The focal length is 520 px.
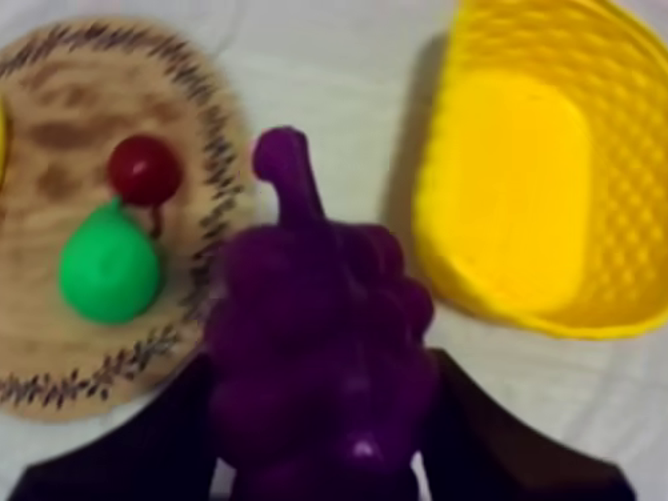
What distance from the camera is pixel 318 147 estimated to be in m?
0.358

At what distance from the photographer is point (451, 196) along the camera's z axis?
0.356 meters

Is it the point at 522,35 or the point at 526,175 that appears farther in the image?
the point at 526,175

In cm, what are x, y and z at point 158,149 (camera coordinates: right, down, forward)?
(-11.1, -6.4, 31.1)

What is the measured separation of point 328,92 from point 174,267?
16.5cm

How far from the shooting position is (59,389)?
0.307 meters

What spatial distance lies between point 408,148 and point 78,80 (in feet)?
0.852

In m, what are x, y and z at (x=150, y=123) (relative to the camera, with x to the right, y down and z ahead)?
(-0.132, -0.092, 0.349)

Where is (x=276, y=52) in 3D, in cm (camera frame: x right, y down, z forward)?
(-4.3, -14.9, 36.9)

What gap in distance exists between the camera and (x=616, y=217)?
0.337 m

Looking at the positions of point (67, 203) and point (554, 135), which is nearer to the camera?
point (67, 203)

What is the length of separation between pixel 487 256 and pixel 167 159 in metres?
0.224

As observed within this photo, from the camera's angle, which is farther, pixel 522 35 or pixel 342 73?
pixel 342 73

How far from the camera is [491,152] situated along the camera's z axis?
1.195 ft

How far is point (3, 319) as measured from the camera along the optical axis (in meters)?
0.319

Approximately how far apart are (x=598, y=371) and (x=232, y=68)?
1.154 feet

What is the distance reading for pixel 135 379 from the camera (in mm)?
311

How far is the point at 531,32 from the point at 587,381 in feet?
0.839

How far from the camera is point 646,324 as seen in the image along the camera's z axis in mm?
241

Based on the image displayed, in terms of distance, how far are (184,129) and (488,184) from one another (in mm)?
219

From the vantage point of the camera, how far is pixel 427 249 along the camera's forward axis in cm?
25.3
